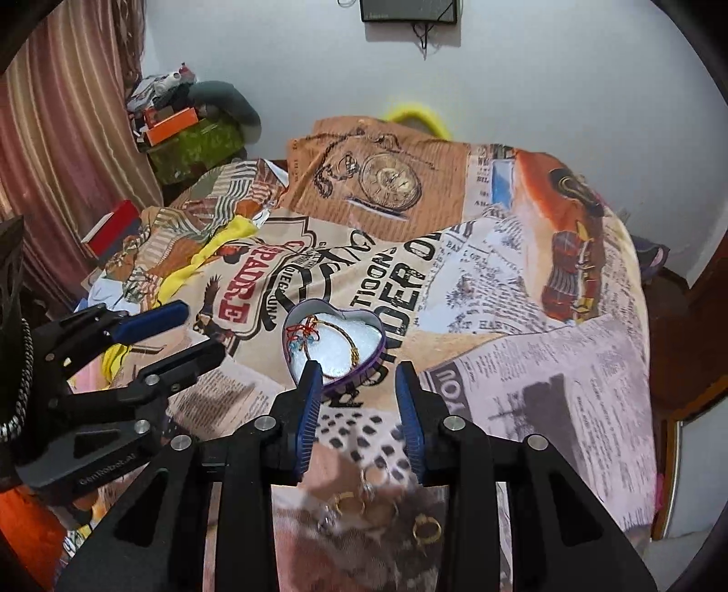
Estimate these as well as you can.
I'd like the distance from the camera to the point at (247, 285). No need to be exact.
32 centimetres.
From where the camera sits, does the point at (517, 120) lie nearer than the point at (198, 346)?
No.
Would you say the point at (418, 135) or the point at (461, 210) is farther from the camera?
The point at (418, 135).
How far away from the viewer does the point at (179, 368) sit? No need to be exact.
12 centimetres.
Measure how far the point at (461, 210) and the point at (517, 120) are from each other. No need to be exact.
89 centimetres.
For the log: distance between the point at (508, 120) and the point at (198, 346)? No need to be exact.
136 centimetres.
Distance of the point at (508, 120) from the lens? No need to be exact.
91 centimetres.
